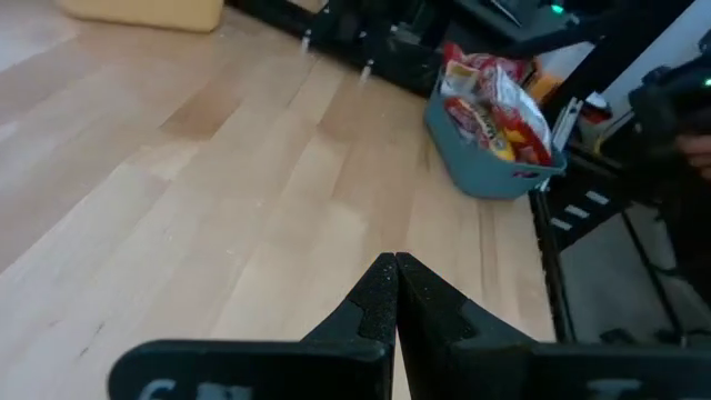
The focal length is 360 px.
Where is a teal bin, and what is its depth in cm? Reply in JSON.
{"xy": [492, 178], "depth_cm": 46.1}
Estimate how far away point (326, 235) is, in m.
0.356
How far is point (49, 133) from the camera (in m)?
0.312
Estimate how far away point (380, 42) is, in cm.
59.4
